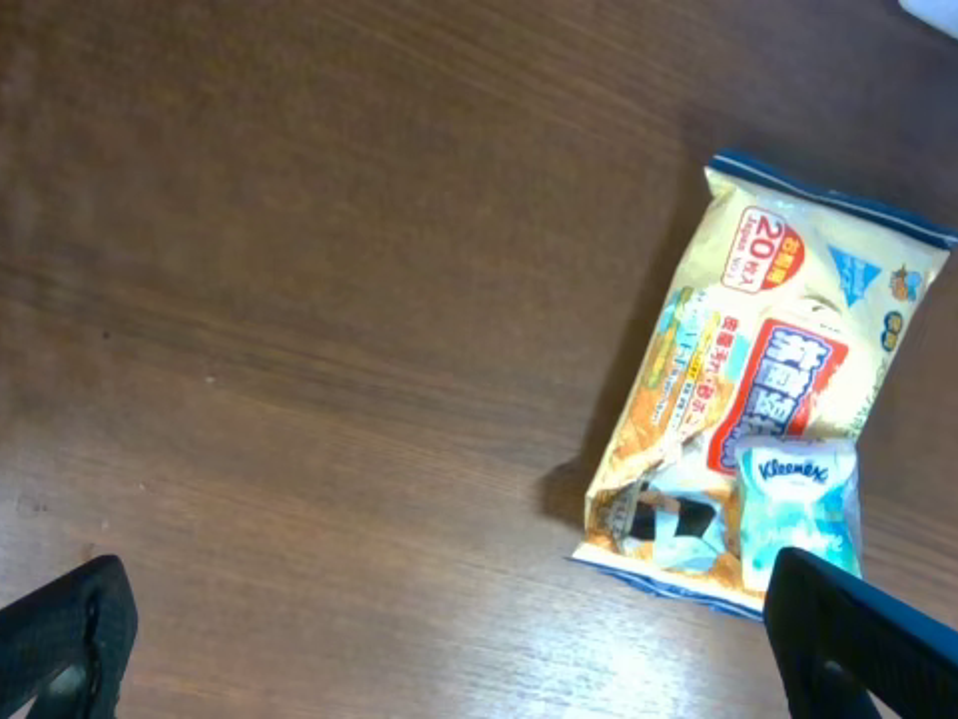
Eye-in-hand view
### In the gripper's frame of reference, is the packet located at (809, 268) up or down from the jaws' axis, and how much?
down by 26 millimetres

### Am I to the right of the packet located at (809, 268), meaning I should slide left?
no

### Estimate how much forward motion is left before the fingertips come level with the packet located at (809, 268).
234 millimetres

